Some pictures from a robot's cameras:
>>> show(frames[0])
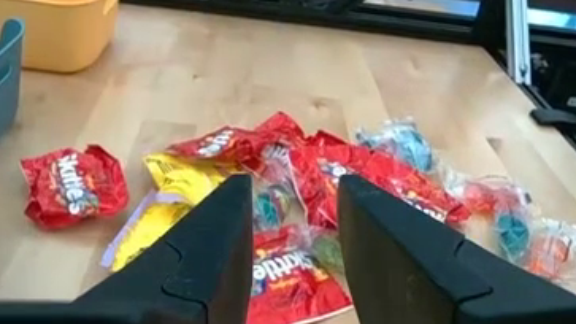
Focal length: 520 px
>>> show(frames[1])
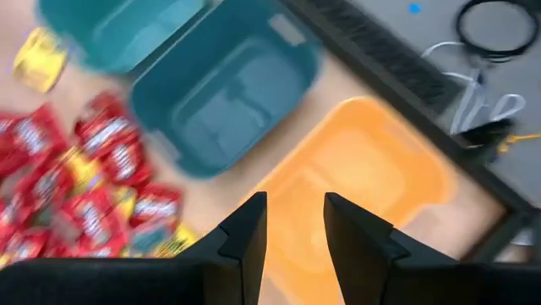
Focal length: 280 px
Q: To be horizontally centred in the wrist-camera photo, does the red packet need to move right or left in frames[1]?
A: right
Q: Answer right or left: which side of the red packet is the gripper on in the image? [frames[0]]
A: right
